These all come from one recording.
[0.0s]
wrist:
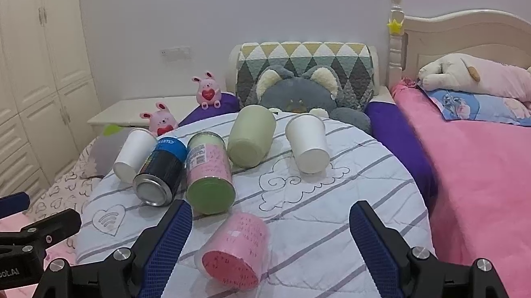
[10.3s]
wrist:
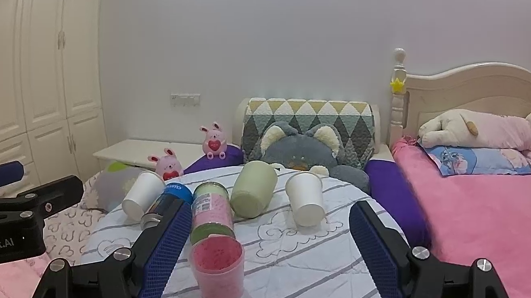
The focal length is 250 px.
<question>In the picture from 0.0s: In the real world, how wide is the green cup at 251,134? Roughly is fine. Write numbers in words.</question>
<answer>Seven centimetres</answer>
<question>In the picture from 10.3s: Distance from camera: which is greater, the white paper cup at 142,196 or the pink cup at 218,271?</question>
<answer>The white paper cup</answer>
